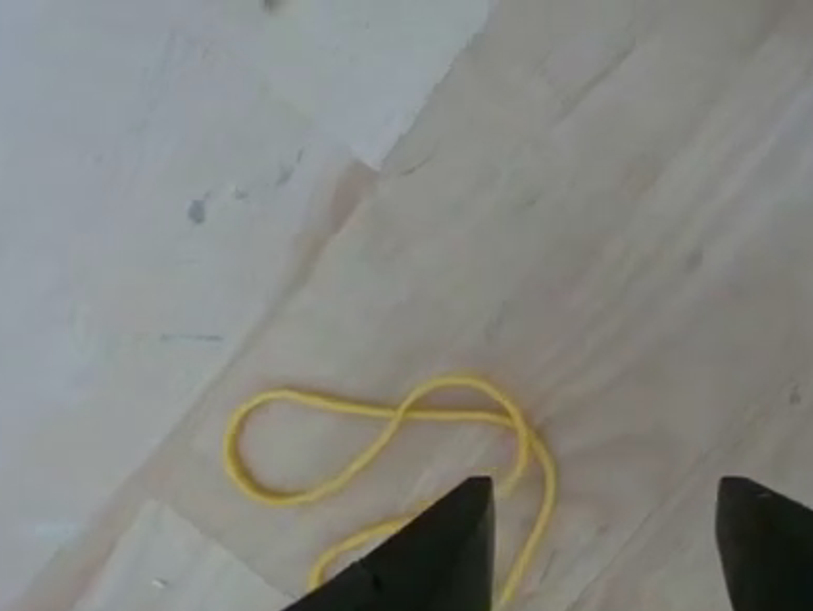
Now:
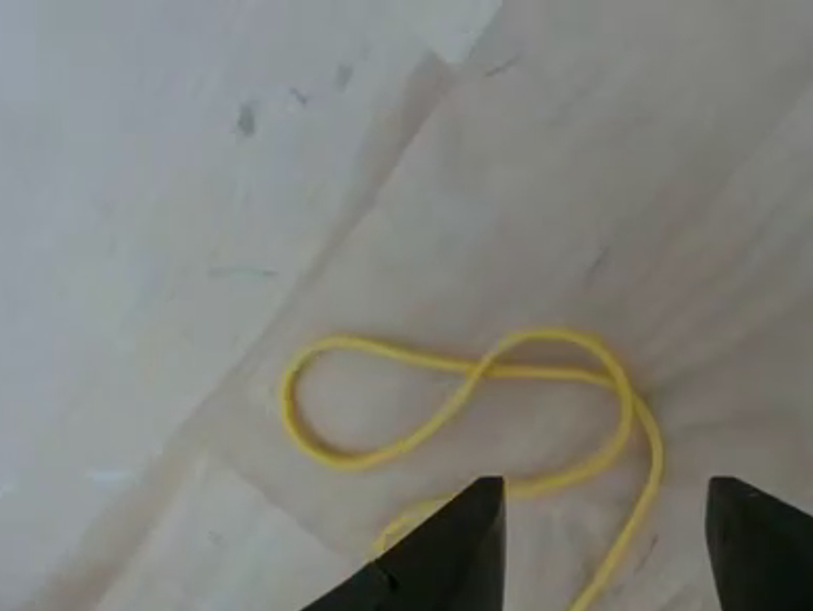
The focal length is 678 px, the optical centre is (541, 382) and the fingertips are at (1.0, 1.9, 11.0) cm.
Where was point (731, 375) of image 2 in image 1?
[605, 410]
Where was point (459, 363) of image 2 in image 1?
[381, 410]
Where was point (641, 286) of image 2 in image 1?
[529, 340]
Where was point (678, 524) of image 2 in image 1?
[573, 538]
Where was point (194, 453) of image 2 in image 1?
[142, 500]
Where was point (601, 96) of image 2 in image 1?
[494, 190]
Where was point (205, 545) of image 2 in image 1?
[151, 586]
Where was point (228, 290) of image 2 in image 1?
[176, 354]
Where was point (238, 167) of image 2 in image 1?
[188, 252]
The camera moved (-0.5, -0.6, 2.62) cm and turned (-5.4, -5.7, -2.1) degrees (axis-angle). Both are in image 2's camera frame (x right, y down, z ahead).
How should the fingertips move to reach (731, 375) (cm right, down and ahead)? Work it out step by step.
Same point in image 1: (605, 410)
Lens distortion: small
Corrected for the turn = (605, 410) rotated by (5.4, 5.7, 2.1) degrees = (674, 350)
Parallax in x = 674 - 731 = -57 px
Pixels from centre = 674 - 541 = 133 px
Depth = (focal length × move right - pixels from centre × move ahead) / parallax = (678 × (-0.5) - 133 × 2.62) / (-57) = (-339 - 348.46) / (-57) = -687.46 / (-57) = 12.1 cm
Right of the camera = (x - centre x) × depth / focal length = (731 - 541) × 12.1 / 678 = 3.4 cm
Down from the camera = (y - centre y) × depth / focal length = (375 - 382) × 12.1 / 678 = -0.1 cm
From the fingertips = (right, down, depth) - fingertips = (3.4, -0.1, 12.1) - (1.0, 1.9, 11.0) = (2.4, -2.0, 1.1) cm
Between the fingers? no
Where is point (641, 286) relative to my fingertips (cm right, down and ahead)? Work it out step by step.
Same point in image 1: (529, 340)
Lens distortion: small
Corrected for the turn = (529, 340) rotated by (5.4, 5.7, 2.1) degrees = (600, 276)
Parallax in x = 600 - 641 = -41 px
Pixels from centre = 600 - 541 = 59 px
Depth = (focal length × move right - pixels from centre × move ahead) / parallax = (678 × (-0.5) - 59 × 2.62) / (-41) = (-339 - 154.58) / (-41) = -493.58 / (-41) = 12.0 cm
Right of the camera = (x - centre x) × depth / focal length = (641 - 541) × 12.0 / 678 = 1.8 cm
Down from the camera = (y - centre y) × depth / focal length = (286 - 382) × 12.0 / 678 = -1.7 cm
From the fingertips = (right, down, depth) - fingertips = (1.8, -1.7, 12.0) - (1.0, 1.9, 11.0) = (0.8, -3.6, 1.0) cm
Between the fingers? no
